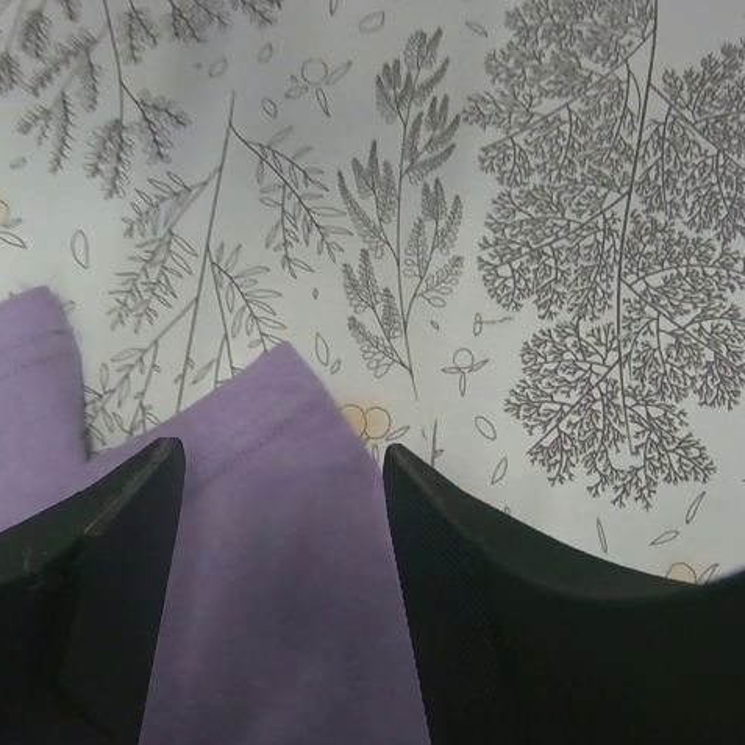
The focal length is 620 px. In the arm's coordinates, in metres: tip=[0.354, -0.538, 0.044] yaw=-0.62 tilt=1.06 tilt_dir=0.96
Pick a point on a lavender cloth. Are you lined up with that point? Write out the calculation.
Lavender cloth: pixel (285, 647)
Spot straight below the gripper: (280, 458)
Error right in the picture: about 0.001 m
Error up in the picture: about -0.048 m
Picture right, in the arm's axes = (cos(yaw), sin(yaw)) = (cos(-0.62), sin(-0.62)) = (0.814, -0.581)
Picture up, in the arm's axes = (-sin(yaw), cos(yaw)) = (0.581, 0.814)
Move = error right * picture right + error up * picture up = 0.001 * (0.814, -0.581) + (-0.048) * (0.581, 0.814) = (-0.027, -0.040) m
Target = tip + move = (0.354, -0.538) + (-0.027, -0.040) = (0.327, -0.578) m
Distance to move = sqrt((-0.027)^2 + (-0.040)^2) = 0.048 m
Lined up (within 0.02 m)? 0.048 >= 0.02, so no
